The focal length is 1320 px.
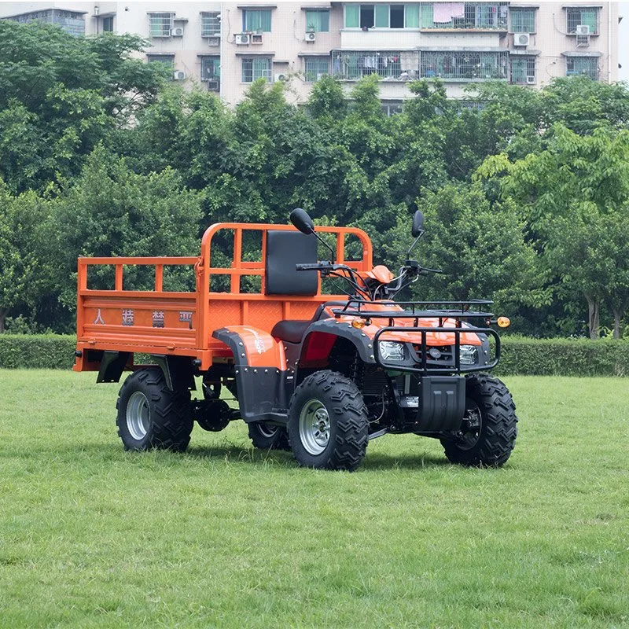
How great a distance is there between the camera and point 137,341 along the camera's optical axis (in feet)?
40.1

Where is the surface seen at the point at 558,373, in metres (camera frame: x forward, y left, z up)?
(28.09, -5.18, -1.24)

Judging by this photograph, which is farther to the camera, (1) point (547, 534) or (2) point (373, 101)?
(2) point (373, 101)

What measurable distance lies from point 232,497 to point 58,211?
2819 cm

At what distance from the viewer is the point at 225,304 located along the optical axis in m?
11.6

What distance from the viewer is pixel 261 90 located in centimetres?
4847

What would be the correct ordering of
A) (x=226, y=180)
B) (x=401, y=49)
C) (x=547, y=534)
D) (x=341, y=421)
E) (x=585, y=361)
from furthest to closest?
(x=401, y=49) > (x=226, y=180) > (x=585, y=361) > (x=341, y=421) > (x=547, y=534)

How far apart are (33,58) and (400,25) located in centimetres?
2113

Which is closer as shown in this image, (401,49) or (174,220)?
(174,220)

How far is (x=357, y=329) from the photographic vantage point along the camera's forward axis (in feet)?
34.2

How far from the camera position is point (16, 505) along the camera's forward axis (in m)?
8.45

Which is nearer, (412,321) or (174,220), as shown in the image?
(412,321)

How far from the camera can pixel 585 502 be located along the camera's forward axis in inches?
347

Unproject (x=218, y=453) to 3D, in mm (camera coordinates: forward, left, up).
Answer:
(12242, 884, -1284)

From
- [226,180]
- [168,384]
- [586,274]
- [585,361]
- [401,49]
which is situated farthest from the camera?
[401,49]

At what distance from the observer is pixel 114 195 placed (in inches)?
1420

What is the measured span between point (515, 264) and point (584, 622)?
3165 centimetres

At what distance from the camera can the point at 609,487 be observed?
31.4 ft

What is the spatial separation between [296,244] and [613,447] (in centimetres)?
362

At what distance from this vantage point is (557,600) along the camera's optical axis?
19.2 feet

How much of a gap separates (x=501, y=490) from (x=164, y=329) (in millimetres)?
3821

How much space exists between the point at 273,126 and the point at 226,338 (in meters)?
34.9

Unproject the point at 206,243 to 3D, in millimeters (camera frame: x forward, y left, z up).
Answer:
(11281, 922, 607)
